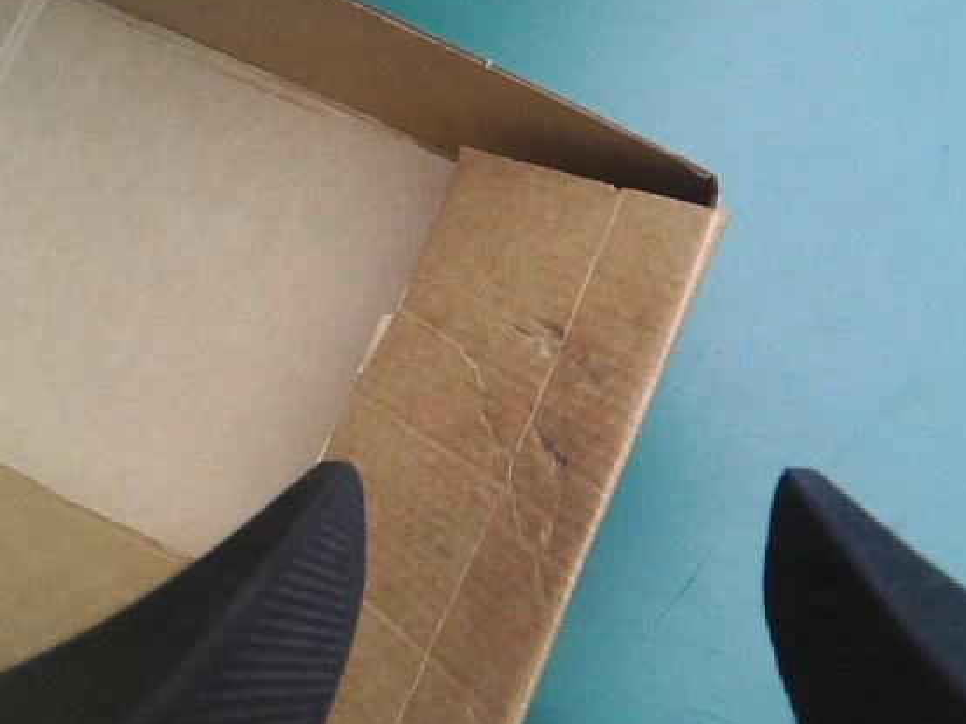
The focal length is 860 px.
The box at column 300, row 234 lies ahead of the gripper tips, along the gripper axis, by 8.0 in.
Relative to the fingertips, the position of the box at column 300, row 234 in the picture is higher.
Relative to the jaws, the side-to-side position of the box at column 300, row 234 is 3.8 in left.
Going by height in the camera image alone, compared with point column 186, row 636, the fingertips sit higher.
